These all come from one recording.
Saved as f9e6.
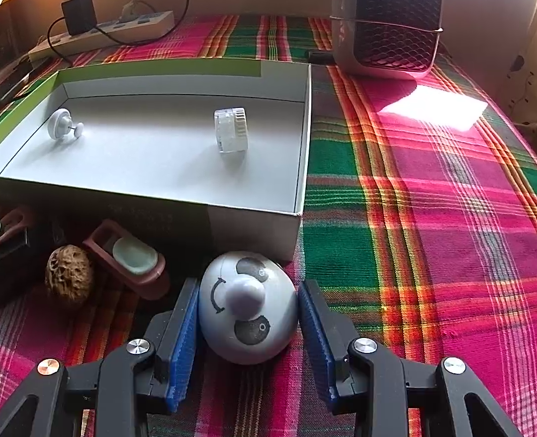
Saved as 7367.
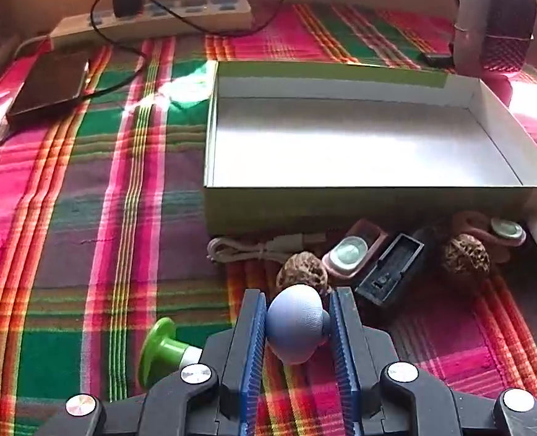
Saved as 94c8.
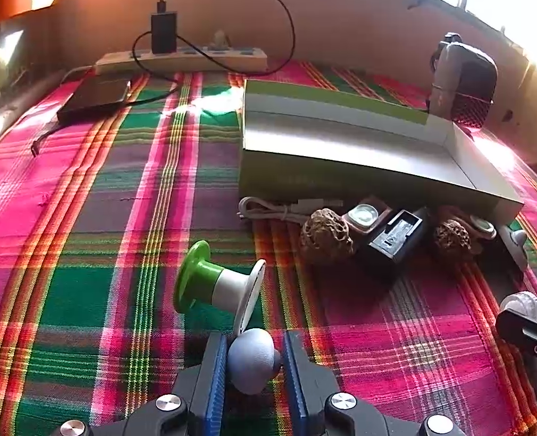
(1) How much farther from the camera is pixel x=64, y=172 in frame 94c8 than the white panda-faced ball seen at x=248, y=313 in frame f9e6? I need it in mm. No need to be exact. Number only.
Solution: 105
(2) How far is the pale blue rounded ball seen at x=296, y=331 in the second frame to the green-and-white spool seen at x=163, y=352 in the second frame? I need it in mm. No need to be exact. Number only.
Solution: 60
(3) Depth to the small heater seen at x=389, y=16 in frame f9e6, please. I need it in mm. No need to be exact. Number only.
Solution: 219
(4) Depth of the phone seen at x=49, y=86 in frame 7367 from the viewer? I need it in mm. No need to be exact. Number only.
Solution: 305
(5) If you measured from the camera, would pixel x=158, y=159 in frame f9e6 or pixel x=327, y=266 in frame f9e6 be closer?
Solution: pixel x=327, y=266 in frame f9e6
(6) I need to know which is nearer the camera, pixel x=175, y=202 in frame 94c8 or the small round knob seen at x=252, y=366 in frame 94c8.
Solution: small round knob seen at x=252, y=366 in frame 94c8
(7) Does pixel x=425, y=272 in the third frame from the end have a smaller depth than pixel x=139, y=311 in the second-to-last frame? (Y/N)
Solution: Y
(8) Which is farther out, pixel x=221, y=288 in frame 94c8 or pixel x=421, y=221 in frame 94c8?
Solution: pixel x=421, y=221 in frame 94c8
